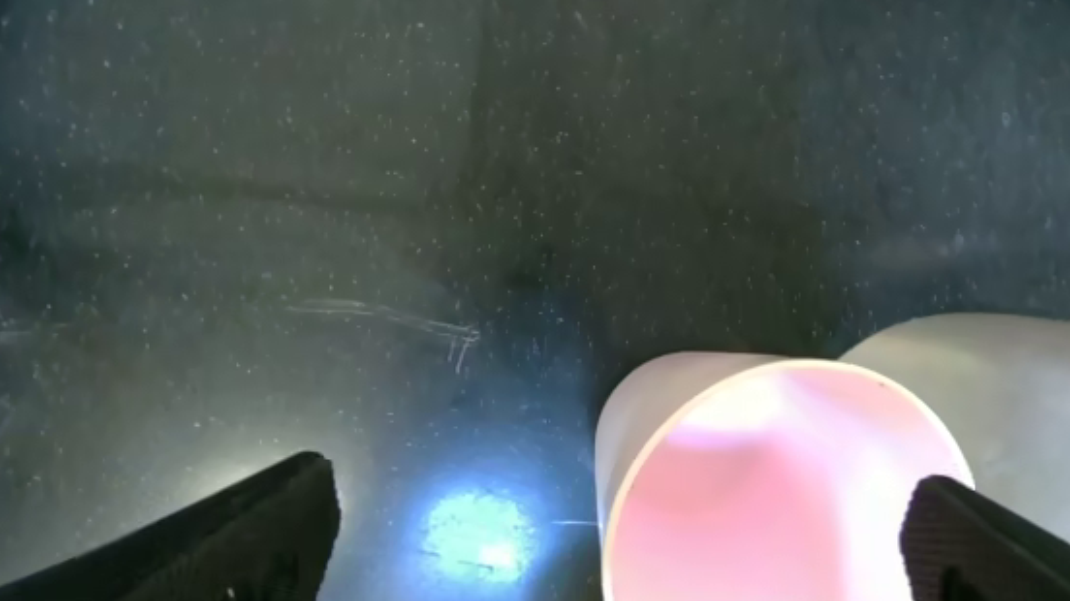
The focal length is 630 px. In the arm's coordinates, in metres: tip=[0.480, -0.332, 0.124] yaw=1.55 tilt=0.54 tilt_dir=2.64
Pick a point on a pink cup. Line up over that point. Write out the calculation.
Pink cup: at (764, 454)
Going straight down, the gripper lands at: (525, 430)
Gap right in the image: about 0.074 m
Gap up in the image: about -0.007 m
Image right, in the arm's axes = (cos(yaw), sin(yaw)) = (cos(1.55), sin(1.55)) = (0.021, 1.000)
Image up, in the arm's axes = (-sin(yaw), cos(yaw)) = (-1.000, 0.021)
Move = gap right * image right + gap up * image up = 0.074 * (0.021, 1.000) + (-0.007) * (-1.000, 0.021) = (0.009, 0.074) m
New position = tip + move = (0.480, -0.332) + (0.009, 0.074) = (0.489, -0.258) m
Distance to move = sqrt(0.009^2 + 0.074^2) = 0.075 m
Lined up before moving (within 0.02 m)? 0.075 >= 0.02, so no
